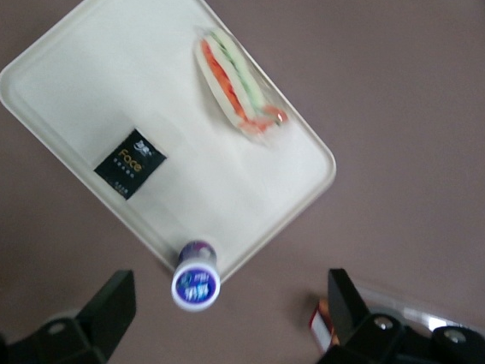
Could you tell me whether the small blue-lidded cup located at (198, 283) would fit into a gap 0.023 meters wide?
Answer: No.
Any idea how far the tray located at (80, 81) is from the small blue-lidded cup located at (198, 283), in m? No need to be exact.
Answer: Around 0.29 meters, point to point.
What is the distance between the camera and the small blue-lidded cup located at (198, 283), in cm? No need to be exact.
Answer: Depth: 37 centimeters.
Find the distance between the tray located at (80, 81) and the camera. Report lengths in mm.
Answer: Roughly 409 millimeters from the viewpoint.
